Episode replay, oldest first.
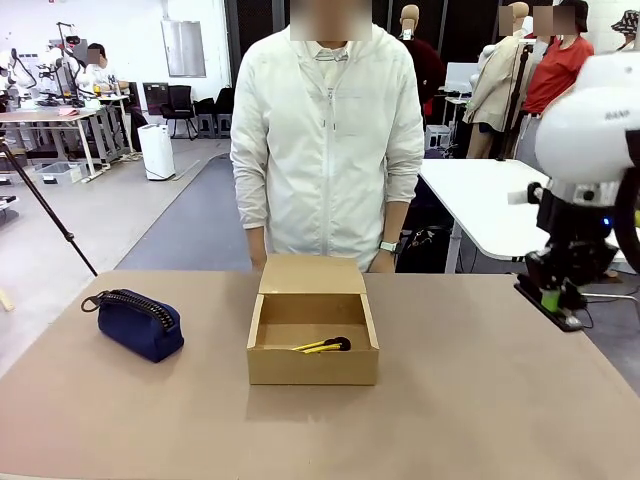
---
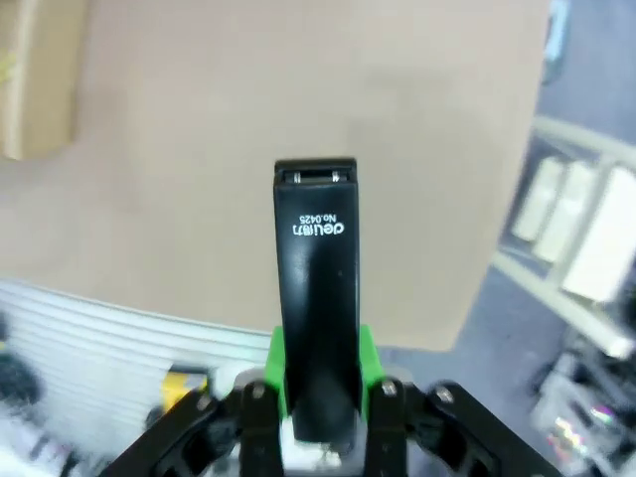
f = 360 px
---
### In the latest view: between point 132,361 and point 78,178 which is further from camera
point 132,361

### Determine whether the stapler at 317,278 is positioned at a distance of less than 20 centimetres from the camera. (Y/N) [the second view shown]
Y

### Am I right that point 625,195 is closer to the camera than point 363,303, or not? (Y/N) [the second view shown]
N

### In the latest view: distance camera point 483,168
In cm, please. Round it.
approximately 34 centimetres

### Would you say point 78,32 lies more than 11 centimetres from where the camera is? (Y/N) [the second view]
Y

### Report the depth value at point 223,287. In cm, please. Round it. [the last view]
approximately 38 centimetres

